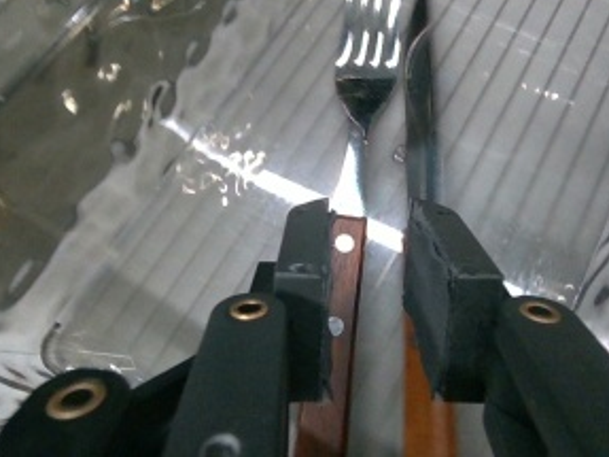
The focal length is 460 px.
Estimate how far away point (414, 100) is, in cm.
18.0
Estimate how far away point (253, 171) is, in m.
0.176
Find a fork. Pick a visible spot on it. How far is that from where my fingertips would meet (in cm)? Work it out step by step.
Where the fingertips would meet: at (358, 237), depth ≈ 11.2 cm
Fork: at (368, 60), depth ≈ 18.7 cm
Ahead = object depth - fingertip depth = 18.7 - 11.2 = 7.5 cm
Right of the fingertips ≈ 1.0 cm
Down from the fingertips ≈ -6.6 cm
Straight-line distance = sqrt(ahead^2 + right^2 + down^2) = sqrt(7.5^2 + 1.0^2 + (-6.6)^2) = 10.0 cm
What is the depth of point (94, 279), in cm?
16.5
